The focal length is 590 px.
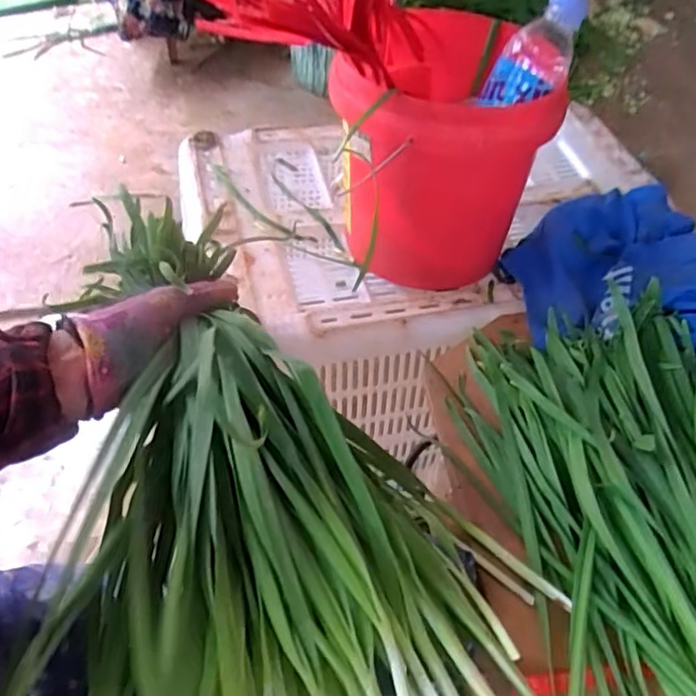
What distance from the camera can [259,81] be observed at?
1690mm

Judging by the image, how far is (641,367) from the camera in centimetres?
45.9

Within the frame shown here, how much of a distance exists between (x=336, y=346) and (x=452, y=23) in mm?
327

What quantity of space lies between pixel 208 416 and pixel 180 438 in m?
0.037

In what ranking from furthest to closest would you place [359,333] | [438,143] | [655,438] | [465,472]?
[359,333] → [438,143] → [465,472] → [655,438]

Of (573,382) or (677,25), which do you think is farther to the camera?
(677,25)

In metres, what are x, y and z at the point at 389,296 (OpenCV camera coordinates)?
(0.043, -0.051, 0.613)

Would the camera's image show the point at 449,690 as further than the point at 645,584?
No

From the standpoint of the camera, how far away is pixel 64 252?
1.168m

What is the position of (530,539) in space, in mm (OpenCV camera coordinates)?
(132, 139, 413)

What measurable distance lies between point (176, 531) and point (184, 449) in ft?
0.154

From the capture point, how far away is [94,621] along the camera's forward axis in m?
0.335

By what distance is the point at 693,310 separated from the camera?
510 millimetres

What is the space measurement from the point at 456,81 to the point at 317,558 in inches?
21.46

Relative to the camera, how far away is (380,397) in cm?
62.0

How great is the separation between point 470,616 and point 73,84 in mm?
1714

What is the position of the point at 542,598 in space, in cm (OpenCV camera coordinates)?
(13.1, 17.0, 38.1)

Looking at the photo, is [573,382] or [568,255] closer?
[573,382]

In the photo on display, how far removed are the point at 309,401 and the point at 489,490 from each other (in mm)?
180

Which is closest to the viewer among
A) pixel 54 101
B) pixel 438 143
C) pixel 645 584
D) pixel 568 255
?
pixel 645 584

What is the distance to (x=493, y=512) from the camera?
0.431 metres

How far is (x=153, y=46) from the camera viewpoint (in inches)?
67.12

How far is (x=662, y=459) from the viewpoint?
402mm
